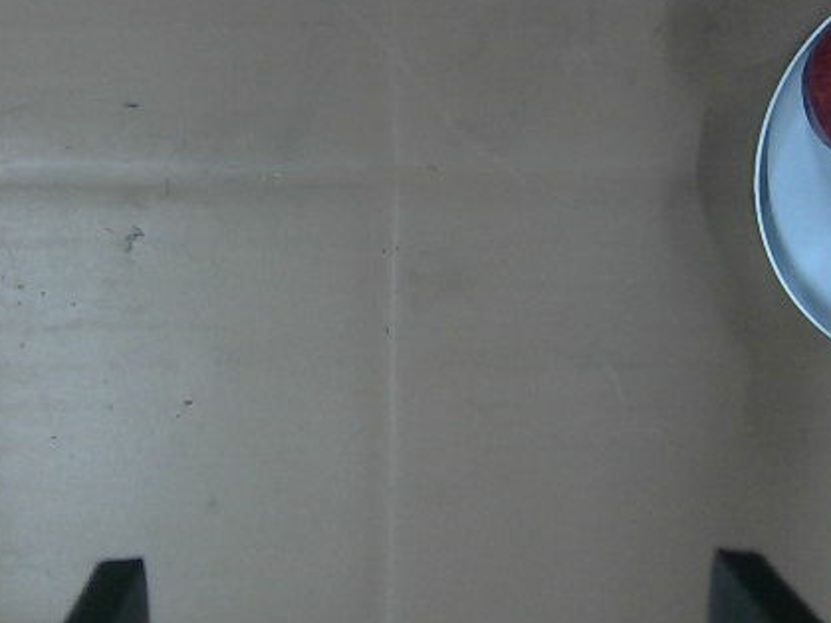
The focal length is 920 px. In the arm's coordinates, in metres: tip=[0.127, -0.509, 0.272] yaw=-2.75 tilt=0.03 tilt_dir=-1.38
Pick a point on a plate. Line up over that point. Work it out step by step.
Plate: pixel (820, 209)
Going straight down, the gripper lands at: (382, 326)
Gap right in the picture: about 0.198 m
Gap up in the picture: about 0.050 m
Picture right, in the arm's axes = (cos(yaw), sin(yaw)) = (cos(-2.75), sin(-2.75)) = (-0.924, -0.382)
Picture up, in the arm's axes = (-sin(yaw), cos(yaw)) = (0.382, -0.924)
Move = gap right * picture right + gap up * picture up = 0.198 * (-0.924, -0.382) + 0.050 * (0.382, -0.924) = (-0.164, -0.122) m
New position = tip + move = (0.127, -0.509) + (-0.164, -0.122) = (-0.037, -0.631) m
Distance to move = sqrt((-0.164)^2 + (-0.122)^2) = 0.204 m
Already lined up (within 0.02 m)? 0.204 >= 0.02, so no
